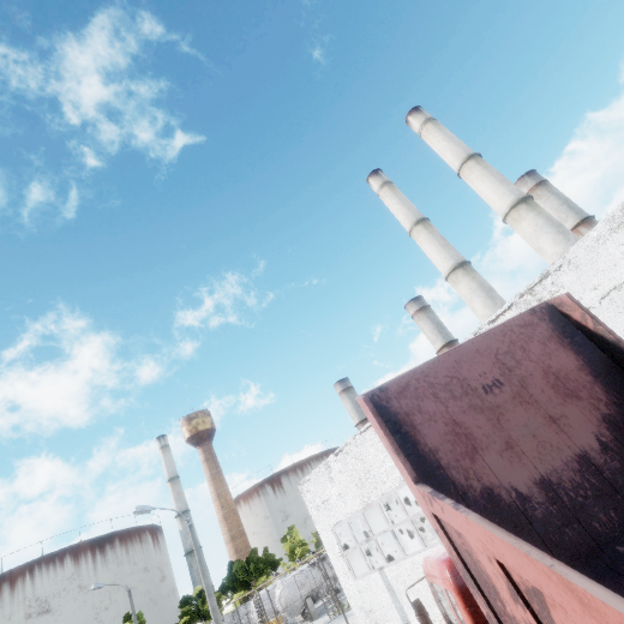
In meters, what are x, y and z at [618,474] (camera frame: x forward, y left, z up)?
(4.04, -3.24, -1.72)

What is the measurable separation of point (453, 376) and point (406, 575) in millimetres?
15347

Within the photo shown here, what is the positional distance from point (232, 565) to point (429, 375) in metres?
56.1

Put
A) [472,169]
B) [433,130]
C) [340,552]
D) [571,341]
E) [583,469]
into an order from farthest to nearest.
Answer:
[433,130]
[472,169]
[340,552]
[571,341]
[583,469]

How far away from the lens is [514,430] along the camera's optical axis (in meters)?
4.40

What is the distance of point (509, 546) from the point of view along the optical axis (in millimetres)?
2339

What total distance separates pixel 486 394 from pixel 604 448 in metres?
1.28

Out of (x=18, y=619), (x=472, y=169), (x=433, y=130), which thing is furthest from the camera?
(x=18, y=619)

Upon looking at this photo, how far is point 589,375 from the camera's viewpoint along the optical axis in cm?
468

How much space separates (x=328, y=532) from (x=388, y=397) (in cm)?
1826

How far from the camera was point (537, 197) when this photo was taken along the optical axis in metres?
72.0

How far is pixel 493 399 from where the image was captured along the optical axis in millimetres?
4622

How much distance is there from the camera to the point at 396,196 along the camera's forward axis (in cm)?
3926

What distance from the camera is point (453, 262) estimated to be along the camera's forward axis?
113 feet

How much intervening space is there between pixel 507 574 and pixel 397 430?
1.98m

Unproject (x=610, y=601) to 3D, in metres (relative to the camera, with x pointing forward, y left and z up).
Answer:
(1.64, -1.28, -1.24)

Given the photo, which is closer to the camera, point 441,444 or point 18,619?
point 441,444

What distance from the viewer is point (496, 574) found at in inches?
109

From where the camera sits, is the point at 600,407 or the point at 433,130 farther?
the point at 433,130

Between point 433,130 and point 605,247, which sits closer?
point 605,247

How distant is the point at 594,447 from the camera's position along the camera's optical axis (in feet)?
13.8

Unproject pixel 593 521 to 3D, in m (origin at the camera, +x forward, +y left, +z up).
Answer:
(3.83, -2.82, -2.10)

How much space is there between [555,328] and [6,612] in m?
115
